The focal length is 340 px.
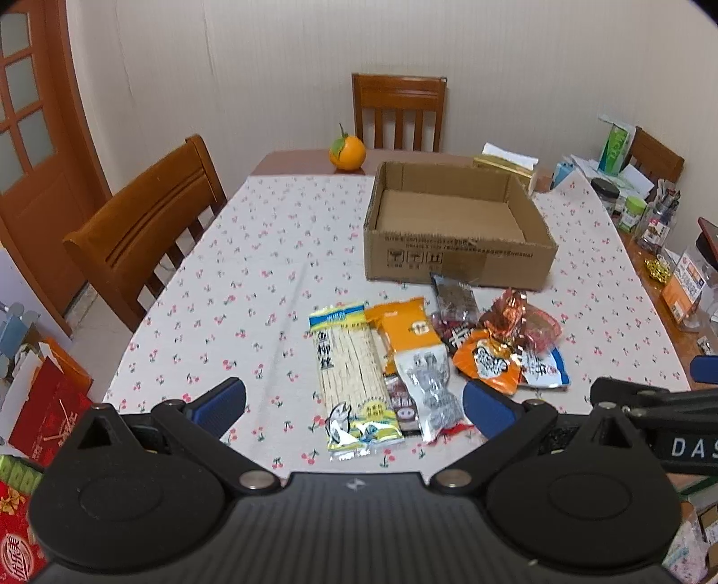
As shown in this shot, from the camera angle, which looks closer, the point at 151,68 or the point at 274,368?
the point at 274,368

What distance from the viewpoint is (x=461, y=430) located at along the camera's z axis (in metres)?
0.293

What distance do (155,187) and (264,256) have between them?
0.910ft

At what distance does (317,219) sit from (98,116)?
1.841 m

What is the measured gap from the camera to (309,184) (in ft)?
2.150

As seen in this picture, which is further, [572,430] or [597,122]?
[597,122]

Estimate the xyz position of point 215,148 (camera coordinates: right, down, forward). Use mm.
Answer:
(-711, -776, 1462)

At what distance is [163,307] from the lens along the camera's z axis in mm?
419

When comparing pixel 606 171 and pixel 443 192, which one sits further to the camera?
pixel 606 171

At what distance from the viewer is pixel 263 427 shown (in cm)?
30.2

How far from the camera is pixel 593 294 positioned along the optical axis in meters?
0.417

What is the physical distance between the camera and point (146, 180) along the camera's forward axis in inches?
19.42

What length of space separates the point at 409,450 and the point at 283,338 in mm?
189

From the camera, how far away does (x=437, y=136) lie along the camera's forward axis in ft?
4.112

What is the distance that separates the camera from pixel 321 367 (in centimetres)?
34.3

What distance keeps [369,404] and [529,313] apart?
216 millimetres

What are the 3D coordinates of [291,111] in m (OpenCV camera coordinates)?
(-0.286, -0.856, 1.315)

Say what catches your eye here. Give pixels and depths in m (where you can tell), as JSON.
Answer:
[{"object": "orange pack", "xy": [410, 326], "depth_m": 0.355}, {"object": "clear silver pack", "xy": [430, 390]}, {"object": "empty cardboard box", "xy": [458, 260], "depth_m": 0.403}, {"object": "long fish-strip pack", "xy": [350, 378], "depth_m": 0.329}, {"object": "orange pouch", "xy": [487, 364], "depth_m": 0.329}]
